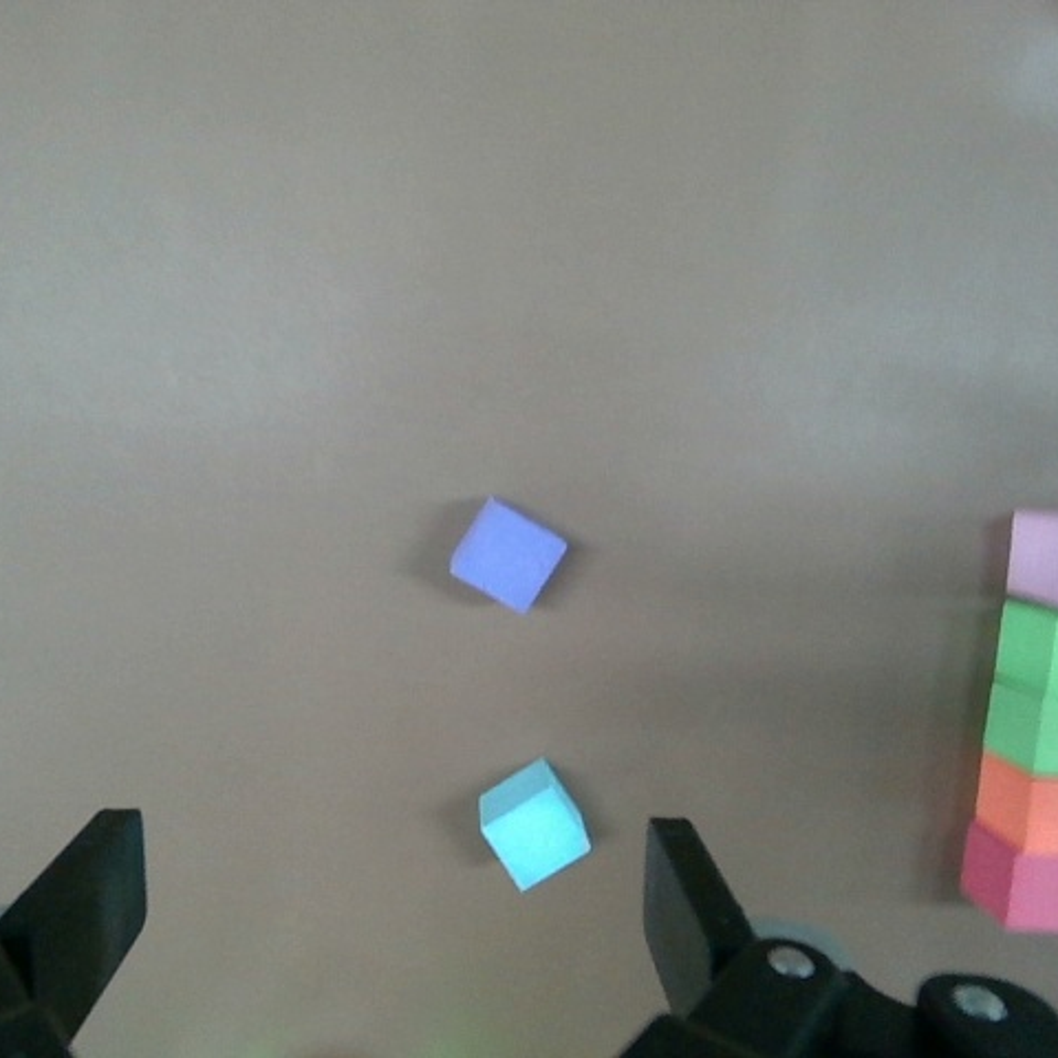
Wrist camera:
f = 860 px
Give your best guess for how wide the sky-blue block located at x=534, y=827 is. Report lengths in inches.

That'd be about 2.7 in.

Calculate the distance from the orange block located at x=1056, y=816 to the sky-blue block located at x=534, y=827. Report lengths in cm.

Close to 38.8 cm.

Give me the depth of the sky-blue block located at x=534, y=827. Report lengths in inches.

Estimated at 25.0 in.

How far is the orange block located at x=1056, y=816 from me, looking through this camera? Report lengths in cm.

62.8 cm or so.

